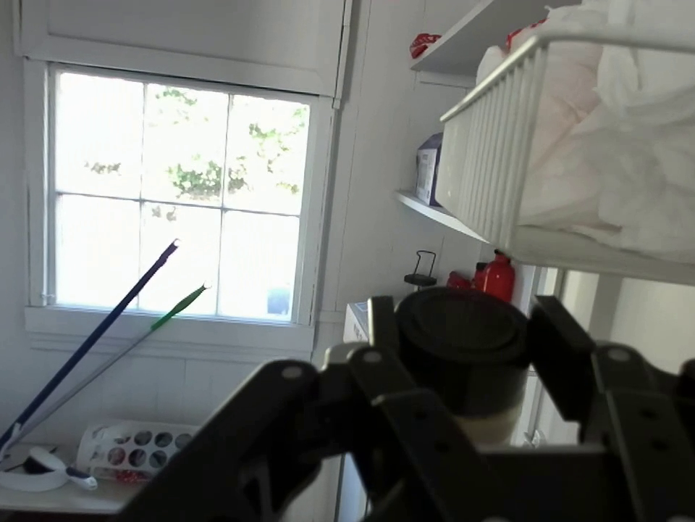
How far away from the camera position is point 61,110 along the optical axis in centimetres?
140.8

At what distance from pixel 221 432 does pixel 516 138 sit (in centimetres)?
12.3

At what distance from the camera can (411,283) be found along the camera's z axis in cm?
143.6

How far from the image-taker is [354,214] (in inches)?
58.56

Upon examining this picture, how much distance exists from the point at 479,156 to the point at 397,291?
1.316m

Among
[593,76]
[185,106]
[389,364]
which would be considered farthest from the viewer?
[185,106]

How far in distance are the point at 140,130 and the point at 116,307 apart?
47.1 centimetres

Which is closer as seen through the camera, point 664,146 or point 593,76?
point 664,146

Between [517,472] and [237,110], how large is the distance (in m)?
1.444

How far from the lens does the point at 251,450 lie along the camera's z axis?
94mm

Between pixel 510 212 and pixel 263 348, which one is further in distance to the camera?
pixel 263 348

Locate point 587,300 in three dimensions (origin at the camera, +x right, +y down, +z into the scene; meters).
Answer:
(0.167, 0.028, 0.364)

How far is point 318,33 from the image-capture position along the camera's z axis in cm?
137.2

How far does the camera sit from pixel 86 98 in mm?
1404

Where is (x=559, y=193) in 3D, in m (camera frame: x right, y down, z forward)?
(0.099, -0.031, 0.245)

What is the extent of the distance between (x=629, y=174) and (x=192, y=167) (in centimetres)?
137.1

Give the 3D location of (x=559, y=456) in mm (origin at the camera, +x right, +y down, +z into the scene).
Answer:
(38, 35, 93)

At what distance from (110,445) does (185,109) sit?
927 millimetres

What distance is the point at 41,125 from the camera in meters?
1.391

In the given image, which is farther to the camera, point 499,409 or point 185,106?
point 185,106

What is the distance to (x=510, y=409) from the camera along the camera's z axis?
15.3cm

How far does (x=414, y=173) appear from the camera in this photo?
1467 millimetres

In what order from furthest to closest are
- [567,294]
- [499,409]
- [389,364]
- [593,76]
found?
[567,294]
[593,76]
[499,409]
[389,364]
